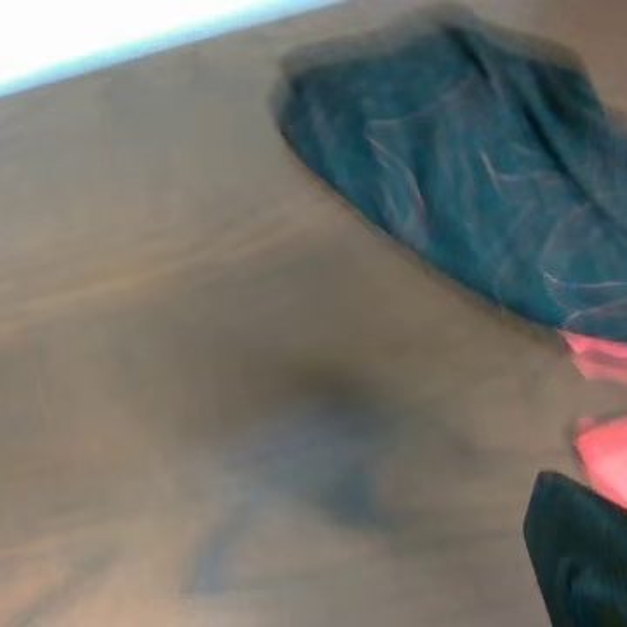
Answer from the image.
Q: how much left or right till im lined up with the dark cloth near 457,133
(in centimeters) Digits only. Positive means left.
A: -16
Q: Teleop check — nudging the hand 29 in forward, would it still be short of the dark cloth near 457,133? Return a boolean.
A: False
